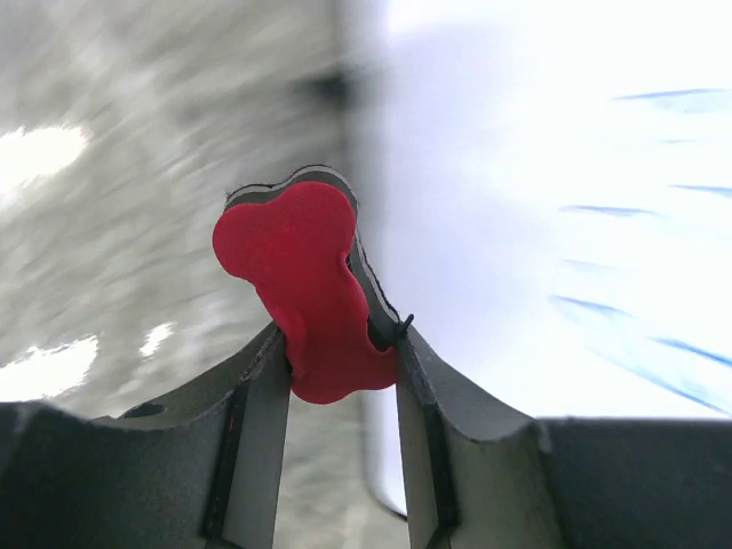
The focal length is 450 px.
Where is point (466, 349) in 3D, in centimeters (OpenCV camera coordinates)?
(7.2, 5.1, 31.9)

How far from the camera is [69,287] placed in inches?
8.05

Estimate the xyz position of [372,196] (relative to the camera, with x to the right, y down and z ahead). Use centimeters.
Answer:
(0.5, -4.7, 25.8)

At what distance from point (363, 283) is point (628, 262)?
0.33 meters

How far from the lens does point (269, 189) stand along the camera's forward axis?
128mm

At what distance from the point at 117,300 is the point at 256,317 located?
69mm

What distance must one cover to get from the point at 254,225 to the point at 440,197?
18.5 centimetres

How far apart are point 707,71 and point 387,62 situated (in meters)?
0.29

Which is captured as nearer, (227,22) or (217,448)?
(217,448)

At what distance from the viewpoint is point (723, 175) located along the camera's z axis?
400 mm

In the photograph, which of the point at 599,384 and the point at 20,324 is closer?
the point at 20,324

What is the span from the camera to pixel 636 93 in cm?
32.8

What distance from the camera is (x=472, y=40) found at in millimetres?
260

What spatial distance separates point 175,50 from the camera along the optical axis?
0.20 m

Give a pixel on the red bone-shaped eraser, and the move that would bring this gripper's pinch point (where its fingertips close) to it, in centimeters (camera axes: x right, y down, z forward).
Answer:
(303, 292), offset (-1.0, -1.4, -2.8)

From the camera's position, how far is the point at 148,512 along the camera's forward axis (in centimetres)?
5.5

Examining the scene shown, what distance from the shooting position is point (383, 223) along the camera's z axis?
0.27 m

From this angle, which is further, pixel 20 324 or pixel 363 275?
pixel 20 324
